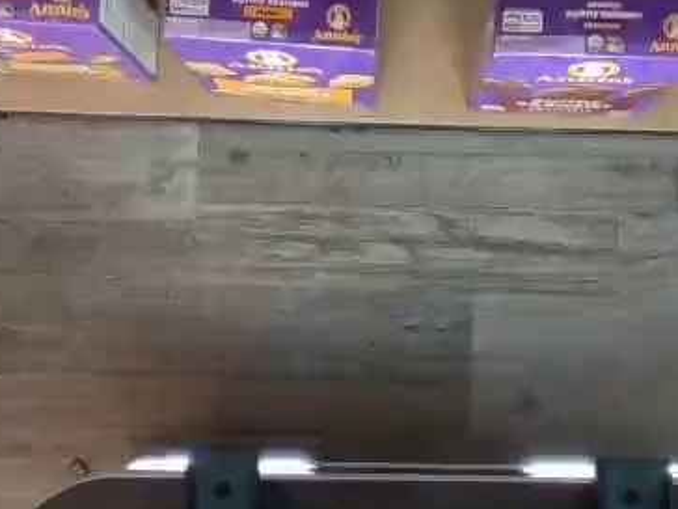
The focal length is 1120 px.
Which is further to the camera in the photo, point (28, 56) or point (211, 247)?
point (211, 247)

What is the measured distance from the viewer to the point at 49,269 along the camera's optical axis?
1.003 metres

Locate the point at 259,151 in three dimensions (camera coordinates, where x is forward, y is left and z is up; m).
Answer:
(1.000, 0.070, 0.091)

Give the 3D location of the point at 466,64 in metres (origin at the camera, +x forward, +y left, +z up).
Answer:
(0.925, -0.104, 0.154)

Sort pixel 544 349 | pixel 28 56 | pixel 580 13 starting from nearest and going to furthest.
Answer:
pixel 580 13 → pixel 28 56 → pixel 544 349

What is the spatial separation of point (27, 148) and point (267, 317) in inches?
10.28

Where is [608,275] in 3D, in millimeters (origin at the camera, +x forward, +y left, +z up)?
(984, -236, -18)

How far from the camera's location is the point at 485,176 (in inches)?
39.08

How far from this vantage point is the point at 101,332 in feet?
3.278

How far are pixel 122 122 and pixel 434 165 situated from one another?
0.280 metres

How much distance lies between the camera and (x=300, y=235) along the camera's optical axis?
0.996 meters

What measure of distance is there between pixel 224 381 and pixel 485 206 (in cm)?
27.8

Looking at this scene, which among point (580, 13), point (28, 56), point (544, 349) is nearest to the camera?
point (580, 13)

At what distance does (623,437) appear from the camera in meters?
0.978

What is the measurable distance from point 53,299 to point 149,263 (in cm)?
9.2

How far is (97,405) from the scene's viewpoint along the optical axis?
99.6 cm

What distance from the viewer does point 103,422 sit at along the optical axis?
995 mm

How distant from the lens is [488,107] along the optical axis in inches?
35.61

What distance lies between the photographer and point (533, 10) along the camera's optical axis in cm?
72.4

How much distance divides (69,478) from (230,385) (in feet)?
0.541

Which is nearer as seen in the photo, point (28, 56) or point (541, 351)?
point (28, 56)

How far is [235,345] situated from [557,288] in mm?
289

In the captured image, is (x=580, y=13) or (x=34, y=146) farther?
(x=34, y=146)
